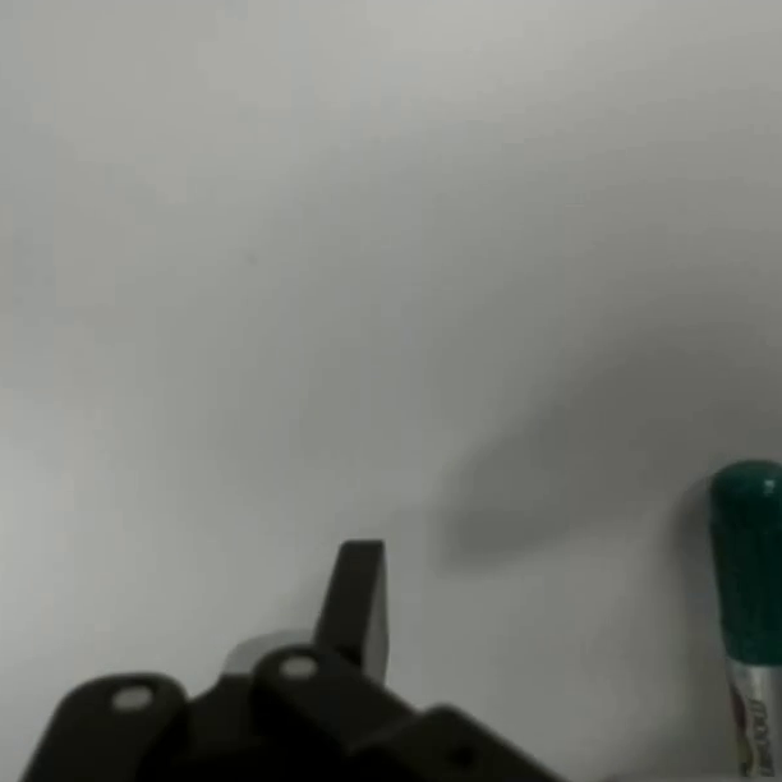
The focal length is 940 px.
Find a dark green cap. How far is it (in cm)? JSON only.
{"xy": [760, 538], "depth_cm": 16.0}
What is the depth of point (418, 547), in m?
0.18
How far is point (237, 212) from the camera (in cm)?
16.2
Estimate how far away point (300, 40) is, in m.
0.15
